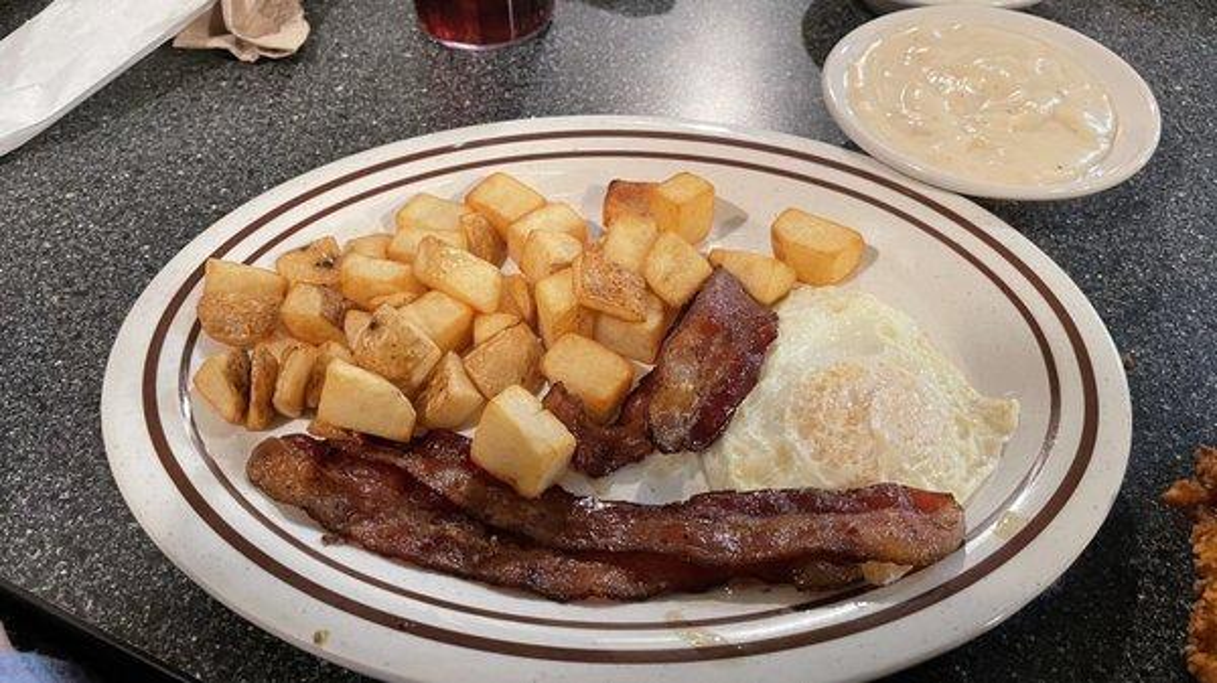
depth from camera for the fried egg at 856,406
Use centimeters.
44.0 cm from the camera.
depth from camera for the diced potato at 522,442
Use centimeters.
41.4 cm from the camera.
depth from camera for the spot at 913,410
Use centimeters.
44.0 cm from the camera.
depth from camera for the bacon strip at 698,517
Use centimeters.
41.1 cm from the camera.
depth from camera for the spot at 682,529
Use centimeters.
40.6 cm from the camera.
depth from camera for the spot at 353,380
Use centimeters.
42.6 cm from the camera.
